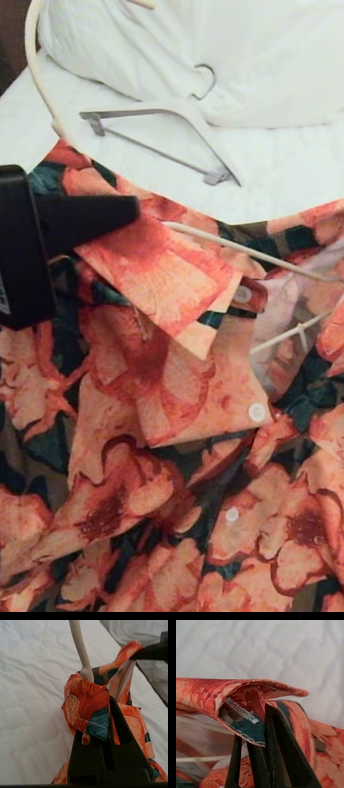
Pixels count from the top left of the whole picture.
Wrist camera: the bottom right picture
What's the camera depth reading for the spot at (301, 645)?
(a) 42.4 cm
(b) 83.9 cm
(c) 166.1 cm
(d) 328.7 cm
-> (a) 42.4 cm
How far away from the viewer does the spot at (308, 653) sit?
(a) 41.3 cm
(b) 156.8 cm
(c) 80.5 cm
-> (a) 41.3 cm
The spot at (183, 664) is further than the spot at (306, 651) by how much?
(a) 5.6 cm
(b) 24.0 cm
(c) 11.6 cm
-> (c) 11.6 cm
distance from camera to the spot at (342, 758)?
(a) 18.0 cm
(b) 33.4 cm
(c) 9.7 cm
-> (b) 33.4 cm
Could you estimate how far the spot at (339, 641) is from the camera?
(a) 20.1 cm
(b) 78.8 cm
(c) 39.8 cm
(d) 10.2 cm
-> (c) 39.8 cm
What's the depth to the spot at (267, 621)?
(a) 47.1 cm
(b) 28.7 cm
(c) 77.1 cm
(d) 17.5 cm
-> (a) 47.1 cm
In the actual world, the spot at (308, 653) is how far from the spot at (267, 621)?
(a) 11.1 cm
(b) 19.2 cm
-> (a) 11.1 cm
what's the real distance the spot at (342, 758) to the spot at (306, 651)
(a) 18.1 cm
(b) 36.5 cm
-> (a) 18.1 cm
